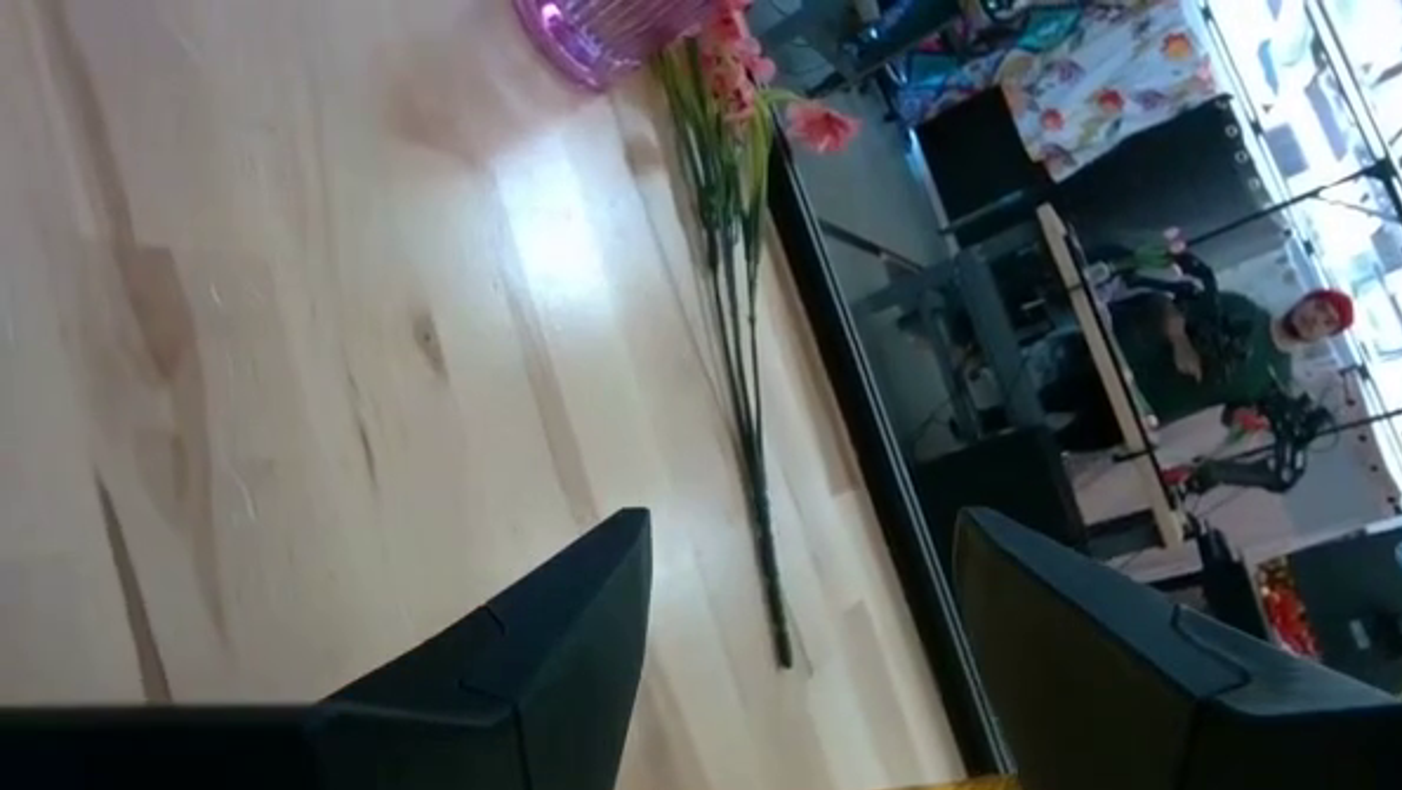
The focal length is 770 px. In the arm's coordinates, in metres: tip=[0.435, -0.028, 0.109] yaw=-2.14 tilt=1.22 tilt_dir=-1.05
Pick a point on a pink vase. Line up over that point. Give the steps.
Pink vase: pixel (599, 36)
Where the gripper would land: (363, 693)
Error right in the picture ≈ 0.007 m
Error up in the picture ≈ 0.265 m
Picture right, in the arm's axes = (cos(yaw), sin(yaw)) = (cos(-2.14), sin(-2.14)) = (-0.539, -0.842)
Picture up, in the arm's axes = (-sin(yaw), cos(yaw)) = (0.842, -0.539)
Move = error right × picture right + error up × picture up = 0.007 × (-0.539, -0.842) + 0.265 × (0.842, -0.539) = (0.219, -0.149) m
Target = tip + move = (0.435, -0.028) + (0.219, -0.149) = (0.654, -0.177) m
Distance to move = √(0.219² + (-0.149)²) = 0.265 m
Already lined up (within 0.02 m)? 0.265 ≥ 0.02, so no
